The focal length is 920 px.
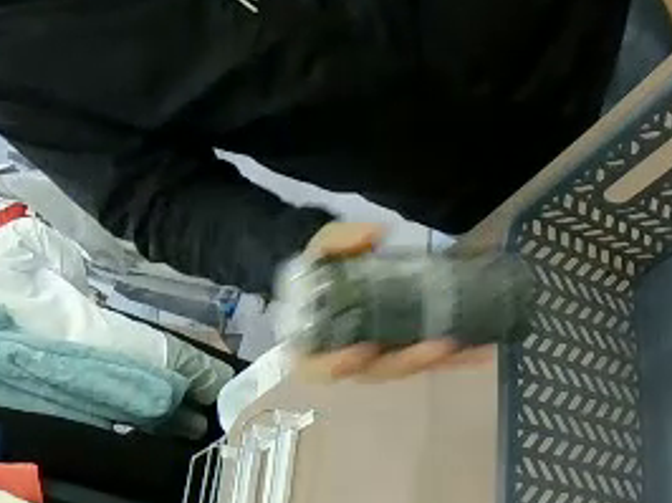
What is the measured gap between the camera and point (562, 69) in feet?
2.705

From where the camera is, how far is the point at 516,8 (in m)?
0.778

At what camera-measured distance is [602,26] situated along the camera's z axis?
2.703 feet

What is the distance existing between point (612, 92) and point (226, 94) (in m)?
0.380

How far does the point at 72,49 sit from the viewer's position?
714 millimetres

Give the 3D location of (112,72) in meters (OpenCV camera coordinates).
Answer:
(-0.179, -0.147, 0.725)

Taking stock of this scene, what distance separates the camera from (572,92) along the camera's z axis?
849mm

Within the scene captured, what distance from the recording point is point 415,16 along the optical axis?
0.752m

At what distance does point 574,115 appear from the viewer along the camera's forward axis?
0.859 m

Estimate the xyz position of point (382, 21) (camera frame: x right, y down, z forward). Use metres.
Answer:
(0.042, -0.186, 0.739)

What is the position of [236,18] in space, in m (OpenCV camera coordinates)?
(-0.075, -0.184, 0.711)

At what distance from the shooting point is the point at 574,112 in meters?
0.857

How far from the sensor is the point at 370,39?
74.2cm

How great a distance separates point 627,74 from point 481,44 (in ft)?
0.564
